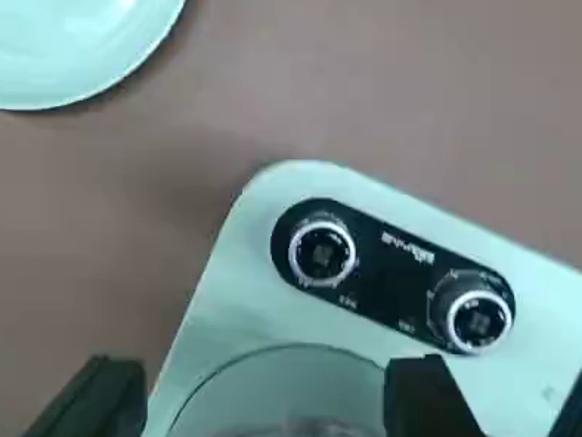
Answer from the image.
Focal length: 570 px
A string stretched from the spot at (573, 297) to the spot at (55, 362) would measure 31.0 cm.
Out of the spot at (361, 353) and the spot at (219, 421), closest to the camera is the spot at (219, 421).
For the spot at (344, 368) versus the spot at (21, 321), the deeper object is the spot at (21, 321).
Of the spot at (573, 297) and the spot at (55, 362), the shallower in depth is the spot at (573, 297).
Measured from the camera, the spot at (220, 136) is 34.4 cm away.
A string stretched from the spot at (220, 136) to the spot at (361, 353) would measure 15.0 cm.
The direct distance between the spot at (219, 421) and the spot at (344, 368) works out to 7.2 cm.
